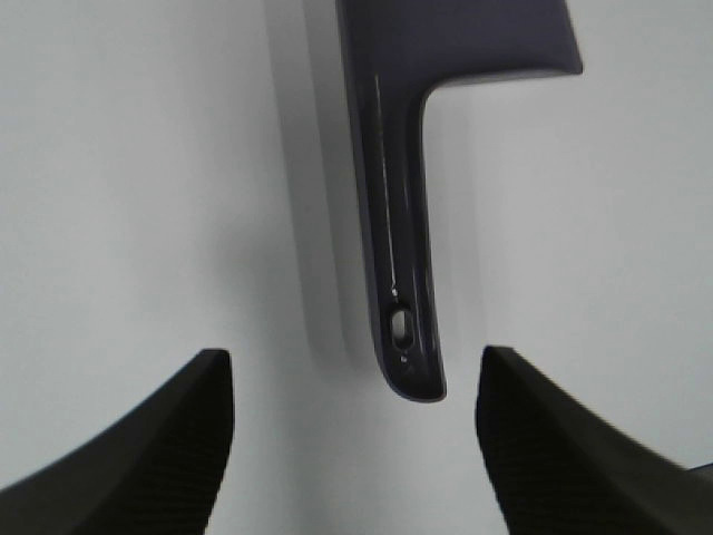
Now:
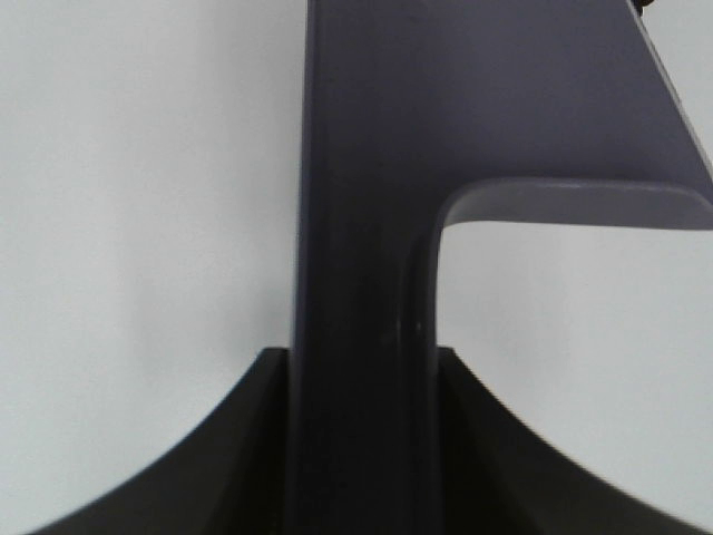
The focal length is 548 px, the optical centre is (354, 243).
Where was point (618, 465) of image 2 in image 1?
[629, 264]
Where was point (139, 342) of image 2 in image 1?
[220, 167]
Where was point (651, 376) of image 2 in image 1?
[659, 187]
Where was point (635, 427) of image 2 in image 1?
[644, 232]
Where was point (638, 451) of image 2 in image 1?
[646, 253]
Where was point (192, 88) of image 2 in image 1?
out of view
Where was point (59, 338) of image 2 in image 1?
[149, 164]
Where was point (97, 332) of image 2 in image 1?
[182, 158]
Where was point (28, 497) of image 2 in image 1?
[134, 303]
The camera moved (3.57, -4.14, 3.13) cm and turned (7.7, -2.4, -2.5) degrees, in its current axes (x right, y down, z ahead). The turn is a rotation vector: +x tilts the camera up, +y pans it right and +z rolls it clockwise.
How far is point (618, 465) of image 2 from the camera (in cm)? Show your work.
In image 1: (629, 264)
Lens distortion: small
Corrected for the turn = (629, 264) rotated by (-7.7, 2.4, 2.5) degrees = (660, 353)
Shift in y = 353 − 465 = -112 px
Pixels from centre = 353 − 243 = 110 px
Depth = (focal length × move down − pixels from centre × move ahead) / shift = (548 × (-4.14) − 110 × 3.13) / (-112) = (-2268.72 − 344.3) / (-112) = -2613.02 / (-112) = 23.3 cm
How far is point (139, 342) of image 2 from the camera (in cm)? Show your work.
In image 1: (220, 167)
Lens distortion: small
Corrected for the turn = (220, 167) rotated by (-7.7, 2.4, 2.5) degrees = (247, 236)
Shift in x = 247 − 139 = 108 px
Pixels from centre = 247 − 354 = -107 px
Depth = (focal length × move right − pixels from centre × move ahead) / shift = (548 × 3.57 − (-107) × 3.13) / 108 = (1956.36 − (-334.91)) / 108 = 2291.27 / 108 = 21.2 cm
